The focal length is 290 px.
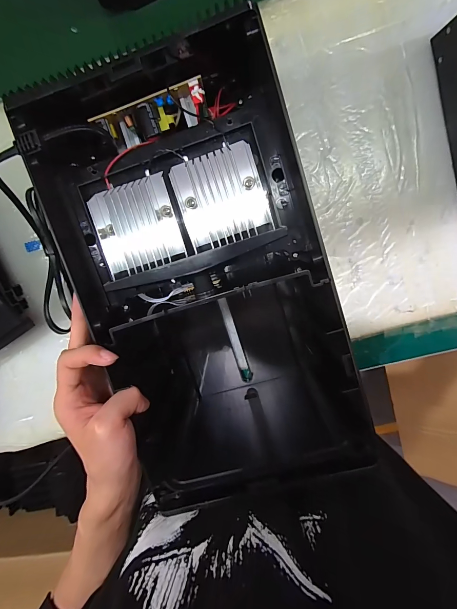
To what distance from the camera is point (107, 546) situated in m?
0.282

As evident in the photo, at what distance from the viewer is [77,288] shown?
0.725 ft

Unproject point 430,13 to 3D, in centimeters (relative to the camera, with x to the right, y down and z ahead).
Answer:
(20.4, -29.8, 27.1)

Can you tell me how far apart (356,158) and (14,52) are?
0.908 meters

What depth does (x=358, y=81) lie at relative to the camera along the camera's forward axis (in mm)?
291

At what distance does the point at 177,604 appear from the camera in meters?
0.209

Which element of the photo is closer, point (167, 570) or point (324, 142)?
point (167, 570)

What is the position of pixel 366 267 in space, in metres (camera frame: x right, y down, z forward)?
(0.160, -0.050, 0.346)

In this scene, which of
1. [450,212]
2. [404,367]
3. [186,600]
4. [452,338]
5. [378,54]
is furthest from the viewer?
[404,367]

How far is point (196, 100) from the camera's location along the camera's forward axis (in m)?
0.213

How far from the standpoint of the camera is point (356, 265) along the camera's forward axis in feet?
1.133

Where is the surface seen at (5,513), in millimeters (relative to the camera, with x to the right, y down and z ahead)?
(-777, 704, 1042)

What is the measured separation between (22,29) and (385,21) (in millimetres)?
892

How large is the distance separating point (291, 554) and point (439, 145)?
401 mm

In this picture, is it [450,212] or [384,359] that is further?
[384,359]

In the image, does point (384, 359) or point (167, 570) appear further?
point (384, 359)

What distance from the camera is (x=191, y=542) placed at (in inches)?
9.78

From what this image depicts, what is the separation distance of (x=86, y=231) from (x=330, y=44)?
12.59 inches

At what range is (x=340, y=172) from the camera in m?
0.316

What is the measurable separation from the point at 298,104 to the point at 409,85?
4.56 inches

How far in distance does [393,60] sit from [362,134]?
0.076 m

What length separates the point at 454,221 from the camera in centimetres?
32.9

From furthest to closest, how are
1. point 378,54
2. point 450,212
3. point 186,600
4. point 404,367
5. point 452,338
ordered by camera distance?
point 404,367
point 452,338
point 450,212
point 378,54
point 186,600
